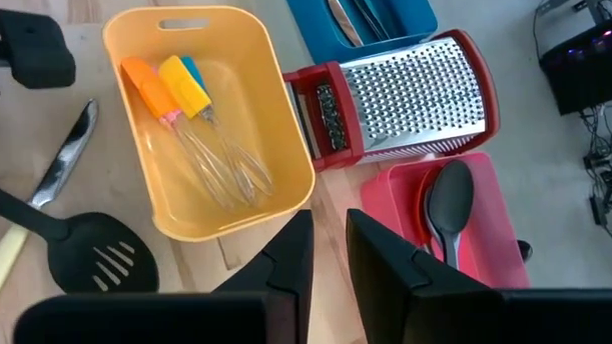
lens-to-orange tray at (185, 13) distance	29 centimetres
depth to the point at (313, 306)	36 centimetres
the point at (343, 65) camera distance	35 centimetres
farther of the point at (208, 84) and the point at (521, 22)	The point at (521, 22)
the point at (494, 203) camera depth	45 centimetres
